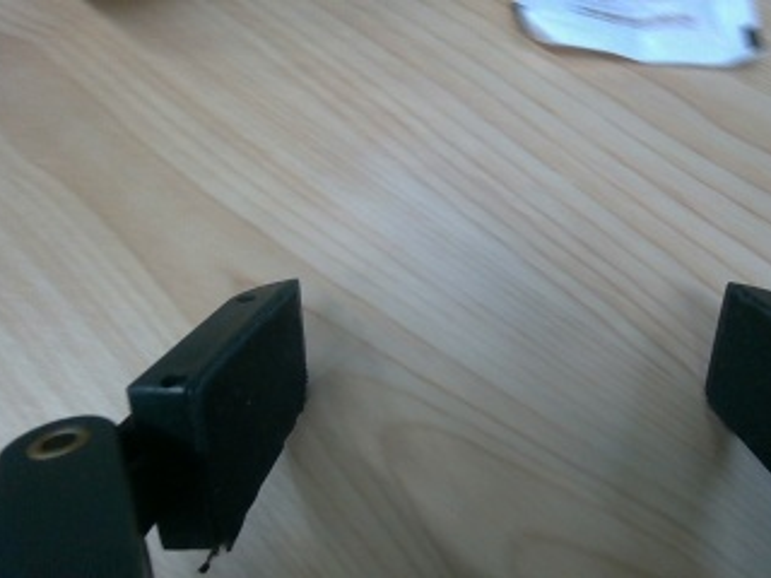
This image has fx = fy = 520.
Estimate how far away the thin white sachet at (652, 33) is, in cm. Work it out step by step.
Actual size ≈ 6.7 cm
Edge pixels: (528, 33), (760, 33)
Apparent size = 760 - 528 = 232 px
Distance from the camera = focal length × actual size / apparent size = 520 × 6.7 / 232 = 15.0 cm
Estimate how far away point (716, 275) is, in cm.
11.5
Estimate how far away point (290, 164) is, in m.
0.13
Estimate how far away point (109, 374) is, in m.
0.10
